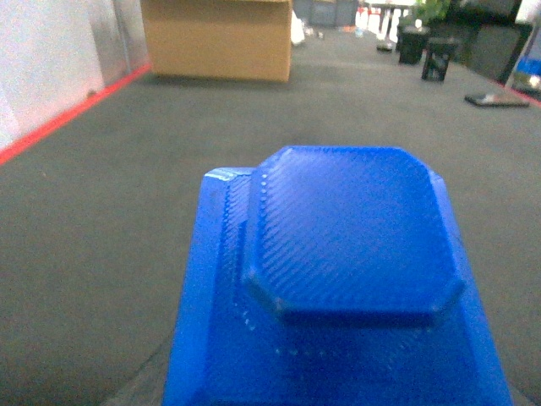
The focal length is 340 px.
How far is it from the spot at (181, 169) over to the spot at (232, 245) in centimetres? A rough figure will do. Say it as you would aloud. fifty-five centimetres
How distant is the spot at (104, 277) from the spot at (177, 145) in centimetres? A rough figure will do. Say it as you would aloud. thirty-seven centimetres
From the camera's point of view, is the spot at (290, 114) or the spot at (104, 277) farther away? the spot at (290, 114)
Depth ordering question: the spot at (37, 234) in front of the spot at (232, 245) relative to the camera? no
